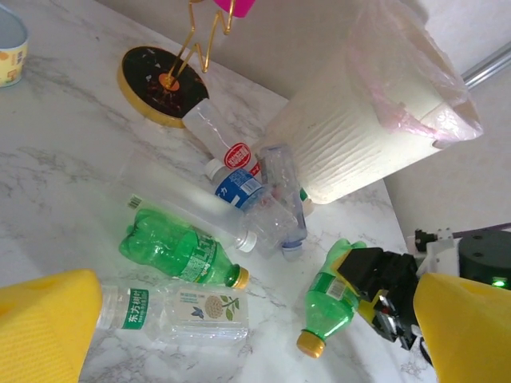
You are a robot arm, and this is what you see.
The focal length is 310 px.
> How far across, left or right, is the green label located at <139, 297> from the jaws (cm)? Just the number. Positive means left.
+12.0
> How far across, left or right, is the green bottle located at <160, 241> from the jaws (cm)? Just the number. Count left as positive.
+10.8
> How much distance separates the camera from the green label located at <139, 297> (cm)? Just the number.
31.5
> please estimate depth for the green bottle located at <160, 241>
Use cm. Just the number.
34.4
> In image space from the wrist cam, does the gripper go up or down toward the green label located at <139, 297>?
down
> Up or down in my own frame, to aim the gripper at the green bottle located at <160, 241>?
down
